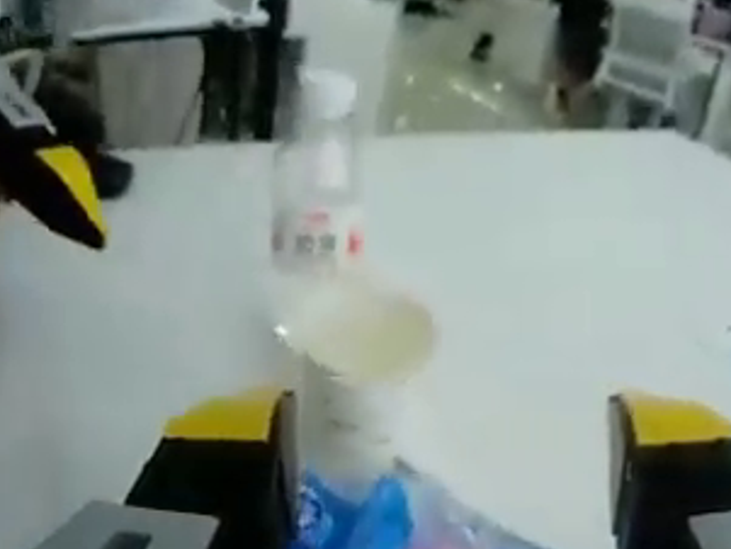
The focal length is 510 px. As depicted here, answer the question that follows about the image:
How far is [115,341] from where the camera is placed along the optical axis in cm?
32.6

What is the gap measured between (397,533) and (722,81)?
11.736 feet

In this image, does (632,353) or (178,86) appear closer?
(632,353)

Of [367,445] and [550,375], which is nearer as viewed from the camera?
[367,445]

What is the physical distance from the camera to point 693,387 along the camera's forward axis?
333mm

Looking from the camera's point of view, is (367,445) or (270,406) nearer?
(270,406)

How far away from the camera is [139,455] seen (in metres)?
0.258

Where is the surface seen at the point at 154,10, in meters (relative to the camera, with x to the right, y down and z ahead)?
(-0.329, -0.367, 0.646)

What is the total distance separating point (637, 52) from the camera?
7.518 feet

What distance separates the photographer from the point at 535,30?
433.5cm

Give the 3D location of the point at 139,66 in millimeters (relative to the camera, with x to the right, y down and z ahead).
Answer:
(-810, -670, 1563)

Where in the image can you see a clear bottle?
(314, 197)

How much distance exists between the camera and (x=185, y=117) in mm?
1695

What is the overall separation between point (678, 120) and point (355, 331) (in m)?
3.134

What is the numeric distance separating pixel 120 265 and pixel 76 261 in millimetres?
42

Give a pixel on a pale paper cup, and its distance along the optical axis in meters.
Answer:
[358,331], 0.255 meters

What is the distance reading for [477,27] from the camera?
460.3cm

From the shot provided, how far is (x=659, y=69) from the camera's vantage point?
7.480 feet

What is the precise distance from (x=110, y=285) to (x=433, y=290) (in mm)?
259
